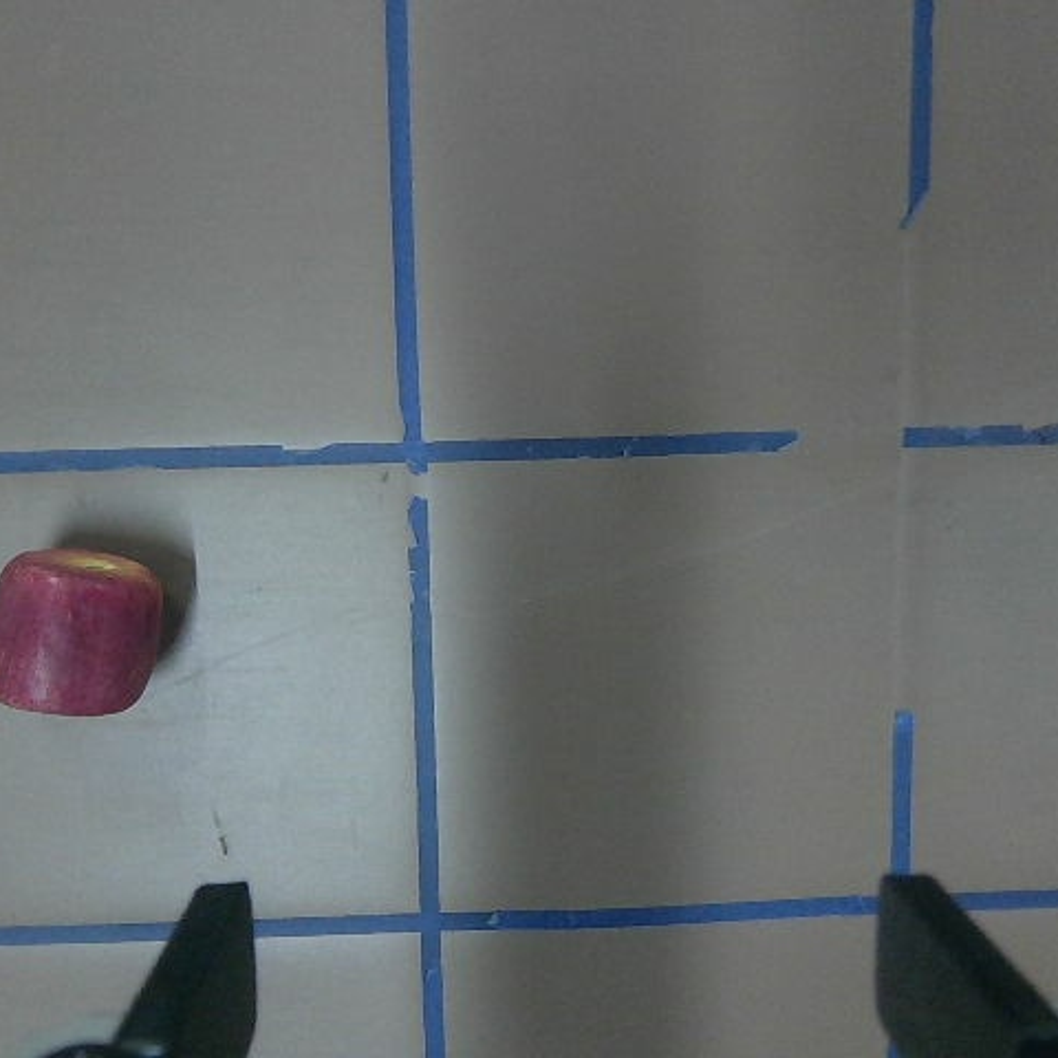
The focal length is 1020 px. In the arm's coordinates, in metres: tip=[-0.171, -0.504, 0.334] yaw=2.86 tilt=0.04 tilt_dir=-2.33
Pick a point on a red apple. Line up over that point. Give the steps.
Red apple: at (71, 635)
Going straight down, the gripper lands at: (497, 599)
Error right in the picture ≈ -0.184 m
Error up in the picture ≈ -0.003 m
Picture right, in the arm's axes = (cos(yaw), sin(yaw)) = (cos(2.86), sin(2.86)) = (-0.961, 0.278)
Picture up, in the arm's axes = (-sin(yaw), cos(yaw)) = (-0.278, -0.961)
Move = error right · picture right + error up · picture up = -0.184 · (-0.961, 0.278) + (-0.003) · (-0.278, -0.961) = (0.178, -0.048) m
Goal = tip + move = (-0.171, -0.504) + (0.178, -0.048) = (0.007, -0.552) m
Distance to move = √(0.178² + (-0.048)²) = 0.184 m
Lined up before moving (within 0.02 m)? 0.184 ≥ 0.02, so no
